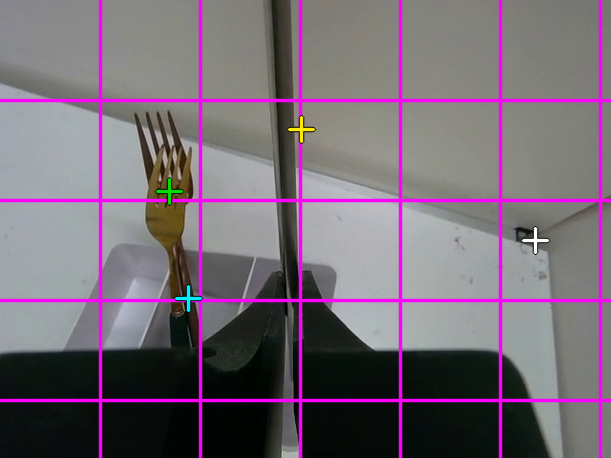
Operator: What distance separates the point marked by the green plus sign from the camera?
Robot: 21.3 cm.
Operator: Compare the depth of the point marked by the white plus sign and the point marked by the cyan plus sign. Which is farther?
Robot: The point marked by the white plus sign.
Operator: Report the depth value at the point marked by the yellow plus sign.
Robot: 36.1 cm.
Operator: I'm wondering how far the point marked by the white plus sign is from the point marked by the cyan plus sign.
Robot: 39.3 cm.
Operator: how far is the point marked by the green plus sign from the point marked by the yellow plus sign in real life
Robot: 18.0 cm.
